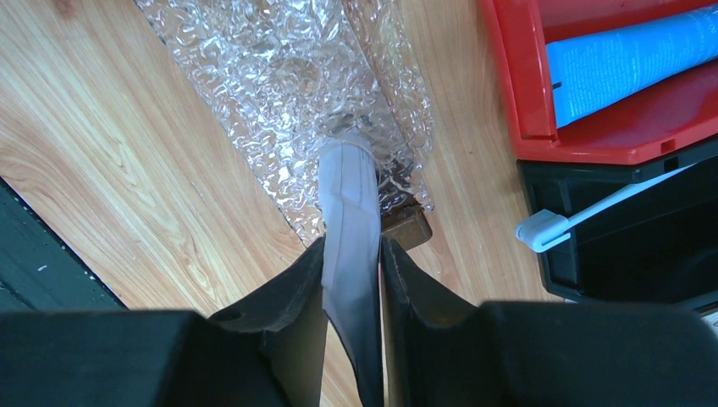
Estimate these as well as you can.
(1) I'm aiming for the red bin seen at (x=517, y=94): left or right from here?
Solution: Pretty sure it's right.
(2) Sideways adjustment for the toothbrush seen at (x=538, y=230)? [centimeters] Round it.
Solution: About 12 cm right, I think.
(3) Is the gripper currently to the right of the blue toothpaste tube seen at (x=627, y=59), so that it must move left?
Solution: no
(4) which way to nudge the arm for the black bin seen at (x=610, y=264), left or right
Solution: right
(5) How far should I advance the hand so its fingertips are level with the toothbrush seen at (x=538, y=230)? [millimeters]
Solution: It's 51 mm.
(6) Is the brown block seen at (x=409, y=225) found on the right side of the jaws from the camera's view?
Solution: yes
